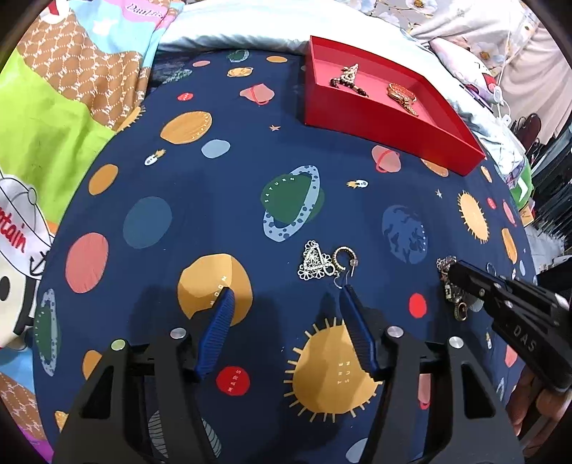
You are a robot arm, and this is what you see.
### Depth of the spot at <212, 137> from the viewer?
Somewhere near 0.179 m.

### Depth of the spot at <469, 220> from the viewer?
Somewhere near 0.192 m.

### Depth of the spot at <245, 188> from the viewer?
Somewhere near 0.159 m.

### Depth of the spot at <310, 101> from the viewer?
Somewhere near 0.177 m.

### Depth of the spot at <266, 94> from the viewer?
Somewhere near 0.224 m.

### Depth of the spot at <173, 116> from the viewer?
Somewhere near 0.188 m.

